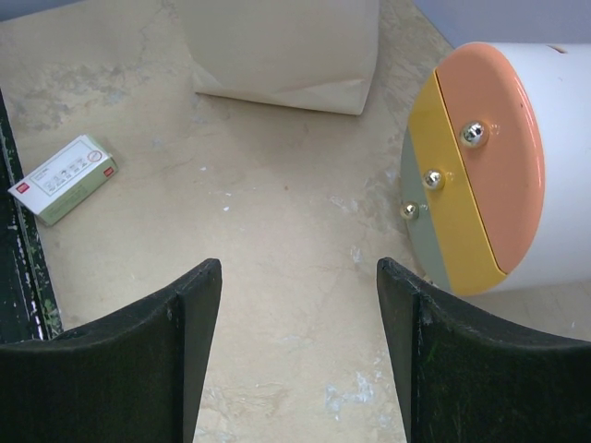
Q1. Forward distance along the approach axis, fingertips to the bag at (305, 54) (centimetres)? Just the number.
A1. 37.0

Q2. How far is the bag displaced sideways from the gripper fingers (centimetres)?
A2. 0.6 to the right

